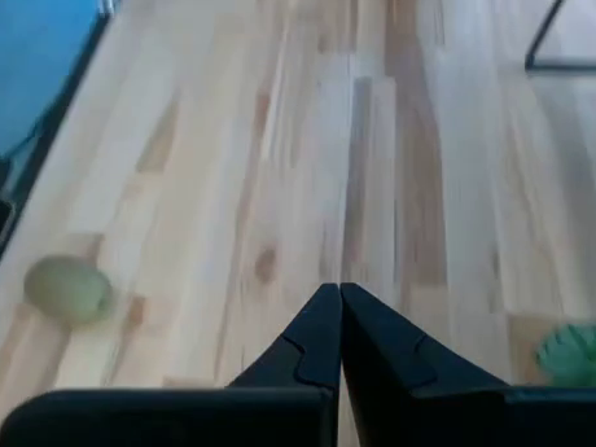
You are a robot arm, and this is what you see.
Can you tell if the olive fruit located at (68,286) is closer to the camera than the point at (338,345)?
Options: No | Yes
No

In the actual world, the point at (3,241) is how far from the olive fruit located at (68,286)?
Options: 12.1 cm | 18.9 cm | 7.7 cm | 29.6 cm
12.1 cm

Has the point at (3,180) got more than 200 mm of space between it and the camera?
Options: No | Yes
Yes

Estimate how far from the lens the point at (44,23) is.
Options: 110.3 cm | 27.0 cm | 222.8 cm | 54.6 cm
54.6 cm

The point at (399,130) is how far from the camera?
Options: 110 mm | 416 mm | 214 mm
416 mm

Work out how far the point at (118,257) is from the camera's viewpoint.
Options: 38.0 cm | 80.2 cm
38.0 cm

